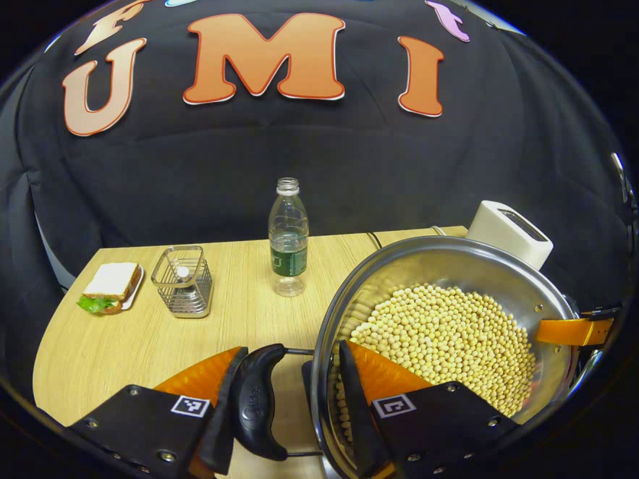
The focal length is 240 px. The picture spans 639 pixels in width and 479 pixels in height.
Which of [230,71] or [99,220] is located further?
[99,220]

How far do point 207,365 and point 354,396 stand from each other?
0.259 ft

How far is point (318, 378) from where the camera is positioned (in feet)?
0.327

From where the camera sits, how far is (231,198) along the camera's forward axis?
0.566 meters

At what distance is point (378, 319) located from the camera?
0.198m

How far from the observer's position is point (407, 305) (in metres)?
0.208

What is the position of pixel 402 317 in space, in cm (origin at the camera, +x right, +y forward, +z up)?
(7.9, 19.5, -8.1)

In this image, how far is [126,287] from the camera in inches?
12.57

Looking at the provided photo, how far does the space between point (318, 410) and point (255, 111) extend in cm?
56.8

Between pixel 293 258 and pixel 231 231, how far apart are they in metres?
0.364

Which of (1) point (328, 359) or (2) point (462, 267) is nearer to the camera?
(1) point (328, 359)

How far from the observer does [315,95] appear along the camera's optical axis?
438mm

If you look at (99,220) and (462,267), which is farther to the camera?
(99,220)

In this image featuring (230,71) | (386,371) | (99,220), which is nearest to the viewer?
(386,371)

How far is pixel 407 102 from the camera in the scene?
0.480m

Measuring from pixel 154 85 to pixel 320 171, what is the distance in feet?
1.630

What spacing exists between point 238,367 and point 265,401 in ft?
0.097

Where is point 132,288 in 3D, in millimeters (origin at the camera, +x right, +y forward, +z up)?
(-373, 345, -116)

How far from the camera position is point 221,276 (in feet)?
1.395

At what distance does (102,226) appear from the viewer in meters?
0.501

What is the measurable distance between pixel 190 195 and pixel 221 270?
0.264 m

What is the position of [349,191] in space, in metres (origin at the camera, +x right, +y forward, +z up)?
(0.084, 0.622, 0.149)

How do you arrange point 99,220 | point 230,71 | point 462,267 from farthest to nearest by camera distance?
point 99,220, point 230,71, point 462,267
